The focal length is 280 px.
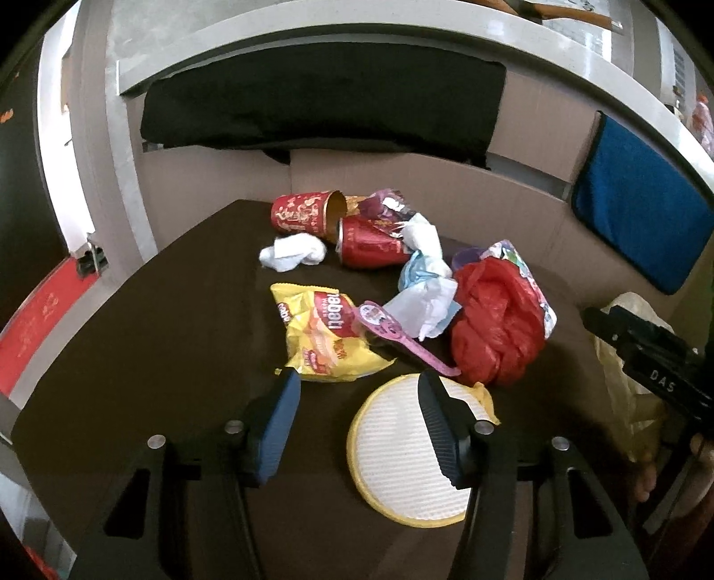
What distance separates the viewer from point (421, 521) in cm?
11.4

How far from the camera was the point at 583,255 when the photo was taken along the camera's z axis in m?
0.330

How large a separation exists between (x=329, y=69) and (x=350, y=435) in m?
0.403

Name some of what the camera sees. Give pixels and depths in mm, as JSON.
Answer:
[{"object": "yellow snack bag", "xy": [325, 334], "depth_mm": 208}, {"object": "dark table", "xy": [170, 321], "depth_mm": 218}]

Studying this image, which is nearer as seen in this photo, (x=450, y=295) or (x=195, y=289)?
(x=450, y=295)

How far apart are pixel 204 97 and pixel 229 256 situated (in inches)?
12.00

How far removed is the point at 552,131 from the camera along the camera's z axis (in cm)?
24.2

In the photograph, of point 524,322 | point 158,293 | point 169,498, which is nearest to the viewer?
point 169,498

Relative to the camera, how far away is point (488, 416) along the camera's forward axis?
0.166 m

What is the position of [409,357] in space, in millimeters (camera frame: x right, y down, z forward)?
(42, 46, 219)

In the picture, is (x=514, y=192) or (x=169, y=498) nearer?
(x=169, y=498)

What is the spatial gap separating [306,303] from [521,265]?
22.1cm

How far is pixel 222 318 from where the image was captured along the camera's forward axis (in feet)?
0.753

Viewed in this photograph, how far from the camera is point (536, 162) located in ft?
0.919

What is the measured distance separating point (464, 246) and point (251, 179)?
377 mm

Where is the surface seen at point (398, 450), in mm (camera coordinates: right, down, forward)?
(24, 88, 145)

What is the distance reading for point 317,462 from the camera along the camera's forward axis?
0.490 ft

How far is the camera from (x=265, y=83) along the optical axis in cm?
28.6
